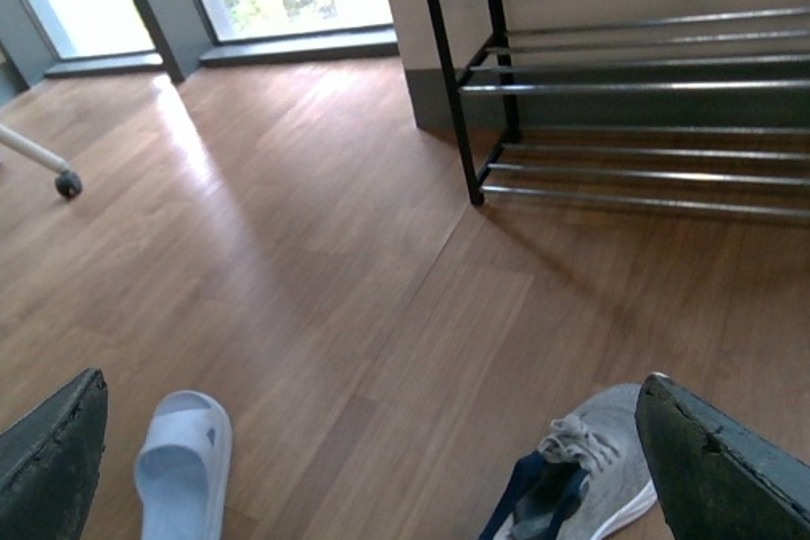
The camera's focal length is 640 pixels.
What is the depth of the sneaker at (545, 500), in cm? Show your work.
Physical span ~ 8.7 cm
Endpoints: (512, 479), (602, 538)
Span in pixels = sqrt((602 - 512)**2 + (538 - 479)**2) = 108 px
Distance from the camera = focal length * physical span / span in pixels = 640 * 8.7 / 108 = 51.6 cm
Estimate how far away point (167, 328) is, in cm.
98.2
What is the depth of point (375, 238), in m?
1.008
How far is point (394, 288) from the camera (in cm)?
89.7
